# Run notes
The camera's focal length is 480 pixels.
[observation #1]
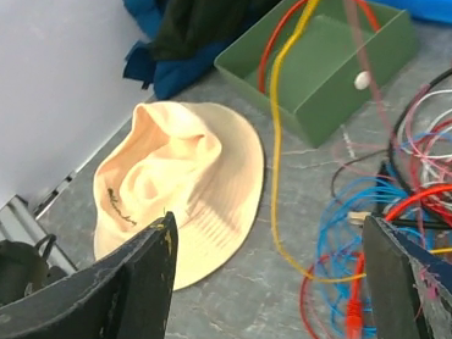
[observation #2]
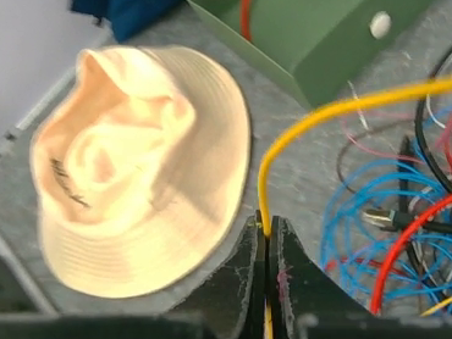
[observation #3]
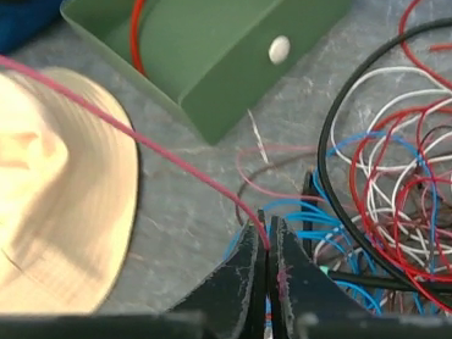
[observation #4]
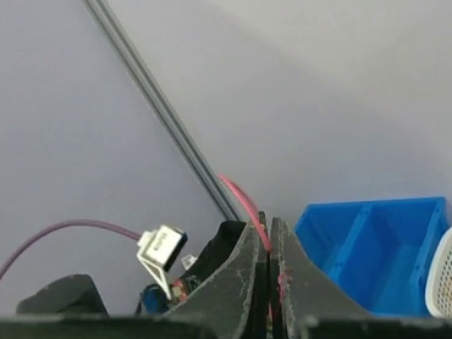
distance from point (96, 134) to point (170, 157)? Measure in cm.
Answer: roughly 18.5 cm
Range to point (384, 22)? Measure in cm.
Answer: roughly 69.3 cm
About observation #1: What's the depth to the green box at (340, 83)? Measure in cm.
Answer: roughly 52.4 cm
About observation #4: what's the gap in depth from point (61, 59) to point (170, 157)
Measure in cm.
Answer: roughly 15.8 cm
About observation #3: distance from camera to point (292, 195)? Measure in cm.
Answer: roughly 35.5 cm
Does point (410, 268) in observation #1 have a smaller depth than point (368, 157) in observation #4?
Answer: yep
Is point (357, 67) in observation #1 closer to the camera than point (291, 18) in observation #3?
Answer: nope
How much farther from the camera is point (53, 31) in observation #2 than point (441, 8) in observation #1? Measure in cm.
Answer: 14.6 cm
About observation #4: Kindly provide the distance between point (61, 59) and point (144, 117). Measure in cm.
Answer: roughly 20.6 cm
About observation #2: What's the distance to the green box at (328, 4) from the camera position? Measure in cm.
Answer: roughly 49.0 cm
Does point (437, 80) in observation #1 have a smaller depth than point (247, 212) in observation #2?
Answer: nope
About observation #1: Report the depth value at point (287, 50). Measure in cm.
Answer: roughly 68.9 cm
